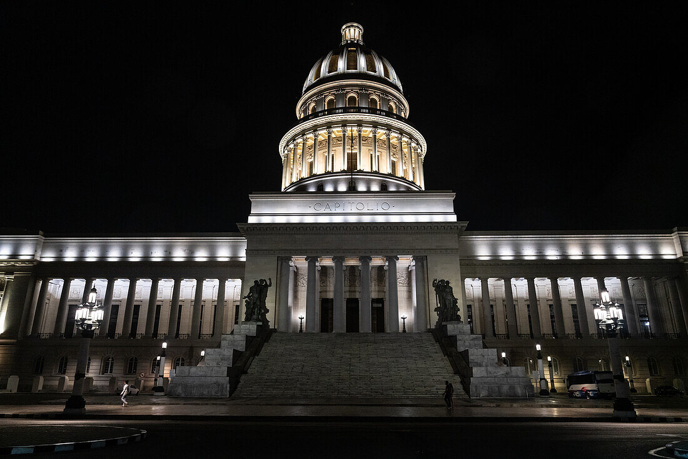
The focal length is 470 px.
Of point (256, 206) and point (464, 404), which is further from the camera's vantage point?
point (256, 206)

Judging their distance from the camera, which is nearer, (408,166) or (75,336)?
(75,336)

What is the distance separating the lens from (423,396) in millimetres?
23922

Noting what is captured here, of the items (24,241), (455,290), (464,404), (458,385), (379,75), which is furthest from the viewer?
(379,75)

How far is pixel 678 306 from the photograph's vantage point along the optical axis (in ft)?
155

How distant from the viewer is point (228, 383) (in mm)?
23641

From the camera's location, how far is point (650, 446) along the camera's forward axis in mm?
10117

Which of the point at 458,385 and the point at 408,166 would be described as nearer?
the point at 458,385

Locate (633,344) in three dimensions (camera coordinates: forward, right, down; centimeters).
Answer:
(4578, 2803, 1116)

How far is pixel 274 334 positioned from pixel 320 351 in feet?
16.0

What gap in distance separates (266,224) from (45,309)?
27.5 meters

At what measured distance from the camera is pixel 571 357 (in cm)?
4591

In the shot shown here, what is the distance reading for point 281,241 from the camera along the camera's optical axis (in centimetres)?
4503

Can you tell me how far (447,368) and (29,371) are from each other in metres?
42.1

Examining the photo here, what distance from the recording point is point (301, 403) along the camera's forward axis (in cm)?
2058

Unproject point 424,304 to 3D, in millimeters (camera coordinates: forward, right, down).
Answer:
(42656, 7298, 6734)

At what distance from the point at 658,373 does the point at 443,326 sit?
2810 centimetres

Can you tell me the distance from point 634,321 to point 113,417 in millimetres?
47955

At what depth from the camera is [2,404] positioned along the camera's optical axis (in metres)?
23.0

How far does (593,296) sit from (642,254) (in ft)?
21.1

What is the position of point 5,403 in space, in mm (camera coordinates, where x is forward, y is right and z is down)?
(24094, -17236, 8865)

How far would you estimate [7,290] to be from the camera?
4953 centimetres

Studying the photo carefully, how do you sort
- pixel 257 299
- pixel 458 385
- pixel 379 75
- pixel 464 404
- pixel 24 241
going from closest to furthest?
pixel 464 404
pixel 458 385
pixel 257 299
pixel 24 241
pixel 379 75
